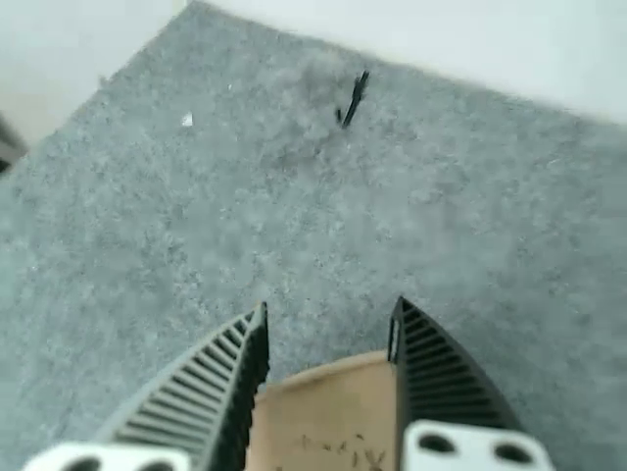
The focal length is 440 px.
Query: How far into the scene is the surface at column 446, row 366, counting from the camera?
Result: 9.6 centimeters or so.
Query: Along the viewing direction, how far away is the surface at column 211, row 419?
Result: I'd estimate 8.4 centimeters.
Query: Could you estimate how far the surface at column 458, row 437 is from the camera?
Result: Depth: 7.4 centimeters.
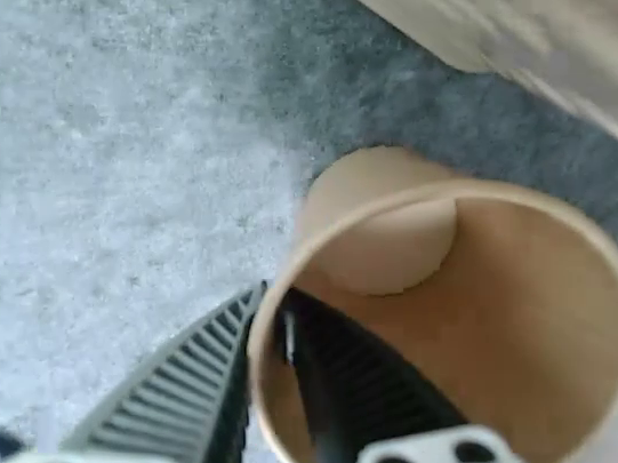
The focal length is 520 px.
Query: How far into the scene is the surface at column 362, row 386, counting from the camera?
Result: 9.0 centimeters or so.
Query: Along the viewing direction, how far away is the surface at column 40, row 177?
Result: I'd estimate 17.1 centimeters.
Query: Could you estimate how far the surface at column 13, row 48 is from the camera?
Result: Depth: 15.1 centimeters.
